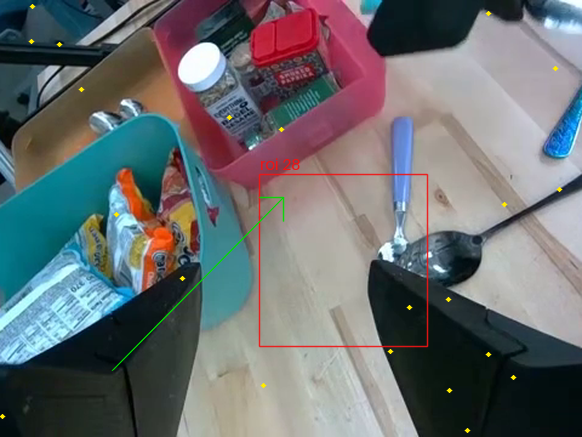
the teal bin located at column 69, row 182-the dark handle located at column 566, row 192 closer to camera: the dark handle
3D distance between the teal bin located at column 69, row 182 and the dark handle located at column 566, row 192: 43.8 cm
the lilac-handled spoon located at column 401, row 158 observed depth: 36.5 cm
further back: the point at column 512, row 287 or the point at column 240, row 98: the point at column 240, row 98
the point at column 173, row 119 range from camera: 49.8 cm
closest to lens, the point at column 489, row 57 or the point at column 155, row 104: the point at column 489, row 57
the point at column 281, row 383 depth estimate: 34.4 cm
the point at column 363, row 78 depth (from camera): 34.6 cm
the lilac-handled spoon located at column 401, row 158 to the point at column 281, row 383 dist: 22.5 cm
